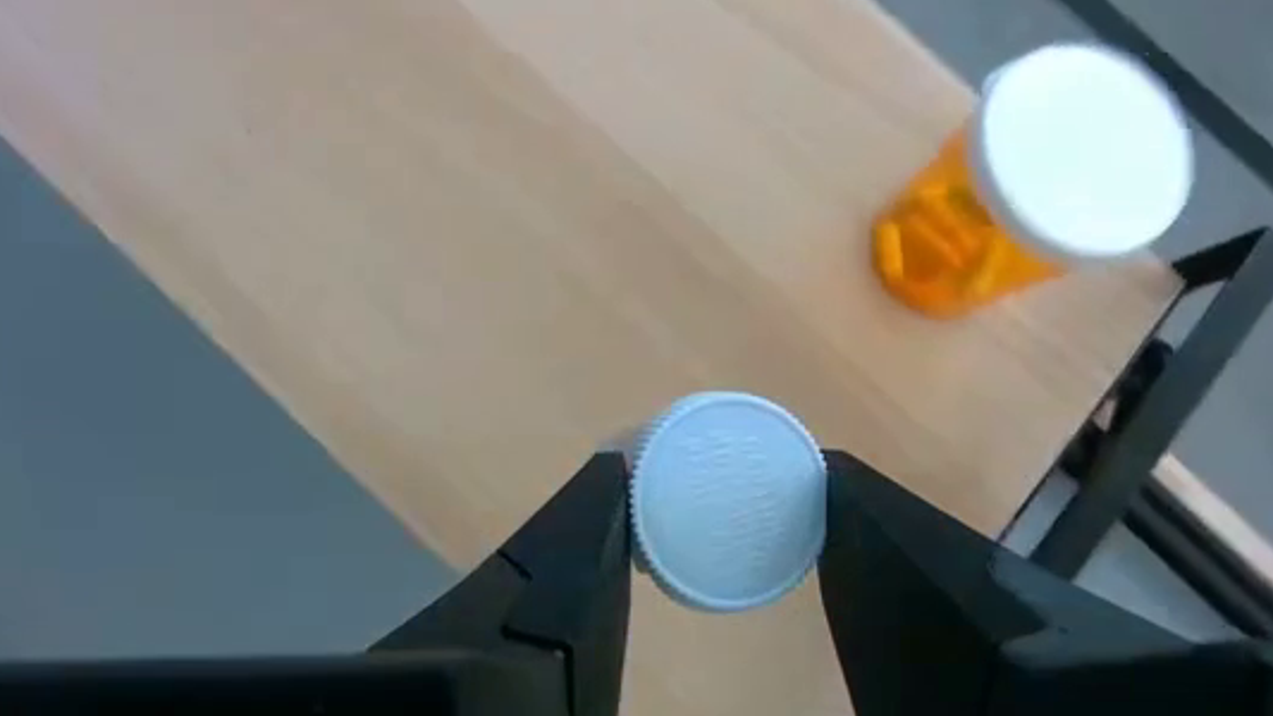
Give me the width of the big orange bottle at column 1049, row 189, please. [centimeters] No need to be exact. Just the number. 4
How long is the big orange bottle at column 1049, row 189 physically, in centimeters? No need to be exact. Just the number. 7
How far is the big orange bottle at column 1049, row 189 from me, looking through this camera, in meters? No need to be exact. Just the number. 0.15
